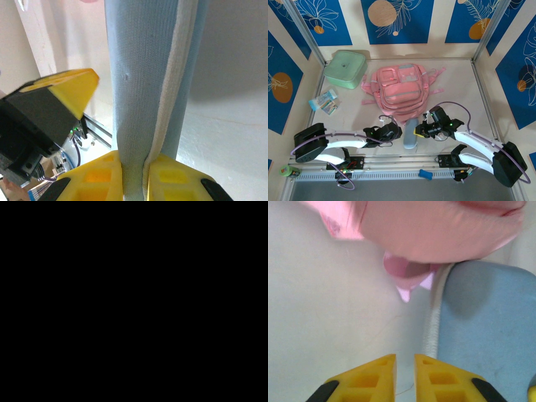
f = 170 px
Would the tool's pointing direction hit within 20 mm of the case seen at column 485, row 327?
no
